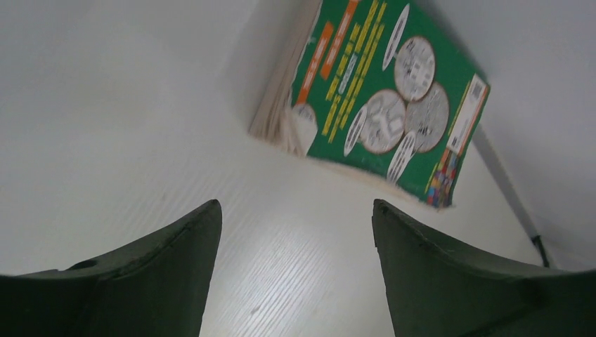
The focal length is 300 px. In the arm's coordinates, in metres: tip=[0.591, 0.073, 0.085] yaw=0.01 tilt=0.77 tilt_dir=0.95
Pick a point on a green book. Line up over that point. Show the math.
Green book: pixel (373, 102)
Going straight down, the gripper lands at: (248, 172)
Error right in the picture ≈ 0.079 m
Error up in the picture ≈ 0.045 m
Picture right, in the arm's axes = (cos(yaw), sin(yaw)) = (cos(0.01), sin(0.01)) = (1.000, 0.010)
Picture up, in the arm's axes = (-sin(yaw), cos(yaw)) = (-0.010, 1.000)
Move = error right × picture right + error up × picture up = 0.079 × (1.000, 0.010) + 0.045 × (-0.010, 1.000) = (0.079, 0.046) m
Target = tip + move = (0.591, 0.073) + (0.079, 0.046) = (0.670, 0.119) m
Distance to move = √(0.079² + 0.046²) = 0.091 m
Already lined up (within 0.02 m)? 0.091 ≥ 0.02, so no
